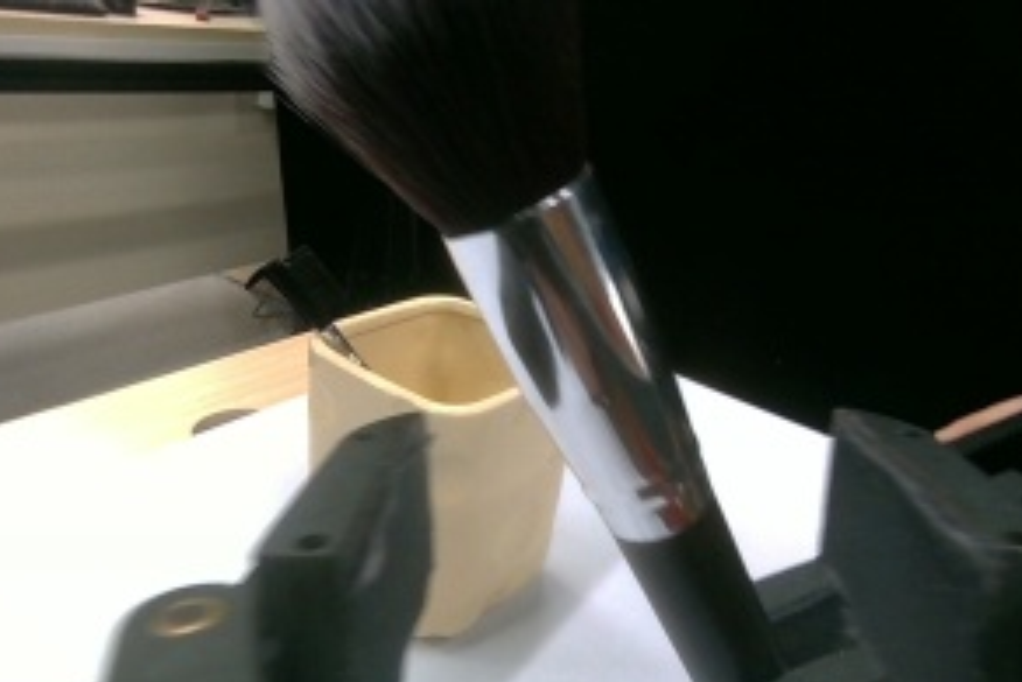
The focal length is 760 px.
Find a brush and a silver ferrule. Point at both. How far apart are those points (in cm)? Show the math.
Brush: at (491, 169), depth ≈ 8.1 cm
Silver ferrule: at (544, 267), depth ≈ 8.8 cm
Gap across the image ≈ 1.0 cm
Depth gap = 8.8 − 8.1 = 0.7 cm
Straight-line distance = √(gap across the image² + depth gap²) = √(1.0² + 0.7²) = 1.2 cm
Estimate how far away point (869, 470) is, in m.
0.093
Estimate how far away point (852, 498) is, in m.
0.100
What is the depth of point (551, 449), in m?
0.291
